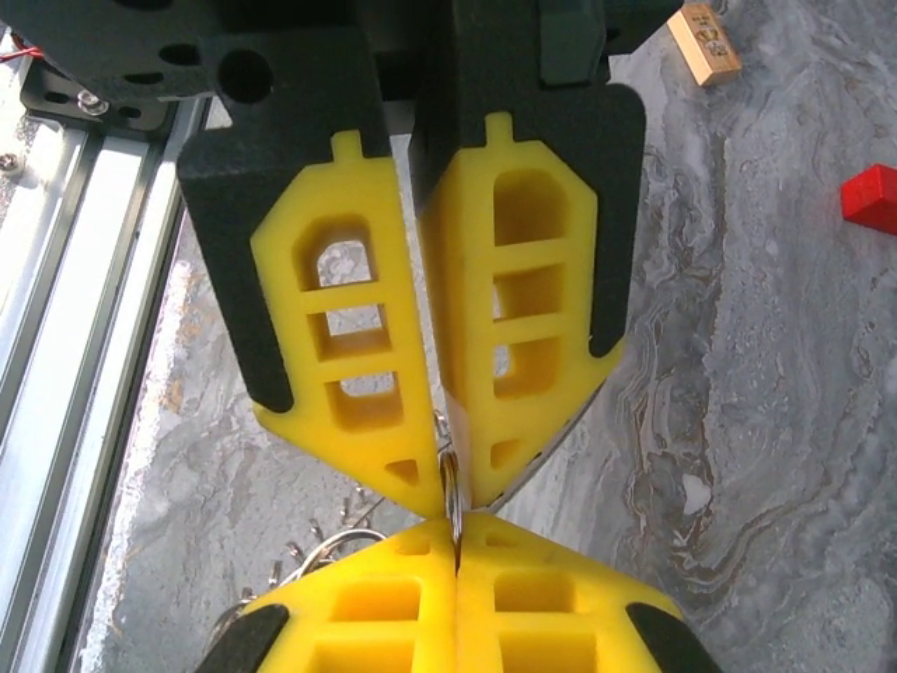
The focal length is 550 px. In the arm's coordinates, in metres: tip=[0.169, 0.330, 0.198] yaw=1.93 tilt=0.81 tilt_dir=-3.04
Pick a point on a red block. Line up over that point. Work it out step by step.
Red block: pixel (871, 192)
Where the gripper would land: (360, 534)
Gap right in the image ≈ 0.335 m
Gap up in the image ≈ 0.212 m
Image right, in the arm's axes = (cos(yaw), sin(yaw)) = (cos(1.93), sin(1.93)) = (-0.352, 0.936)
Image up, in the arm's axes = (-sin(yaw), cos(yaw)) = (-0.936, -0.352)
Move = gap right * image right + gap up * image up = 0.335 * (-0.352, 0.936) + 0.212 * (-0.936, -0.352) = (-0.316, 0.239) m
New position = tip + move = (0.169, 0.330) + (-0.316, 0.239) = (-0.147, 0.569) m
Length of the move = sqrt((-0.316)^2 + 0.239^2) = 0.396 m
Lined up to begin with (within 0.02 m)? 0.396 >= 0.02, so no
